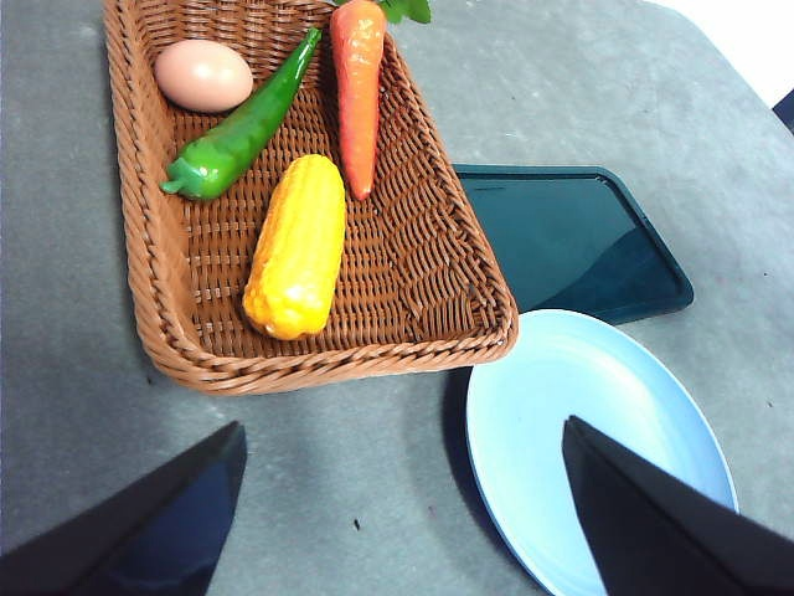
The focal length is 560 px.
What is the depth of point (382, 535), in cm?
29.1
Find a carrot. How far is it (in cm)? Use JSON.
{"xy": [360, 19], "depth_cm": 39.9}
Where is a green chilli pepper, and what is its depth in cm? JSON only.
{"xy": [214, 160], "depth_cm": 32.1}
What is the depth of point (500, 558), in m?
0.311
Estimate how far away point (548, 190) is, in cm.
52.9
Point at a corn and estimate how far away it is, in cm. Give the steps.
Location: (290, 286)
Edges: (260, 236), (340, 257)
Size in pixels = √((340 - 260)² + (257 - 236)²) = 83 px
Real size ≈ 4.5 cm
Depth = focal length · real size / size in pixels = 560 · 4.5 / 83 = 30.4 cm
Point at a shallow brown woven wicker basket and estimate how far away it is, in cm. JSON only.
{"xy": [423, 303], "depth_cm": 35.6}
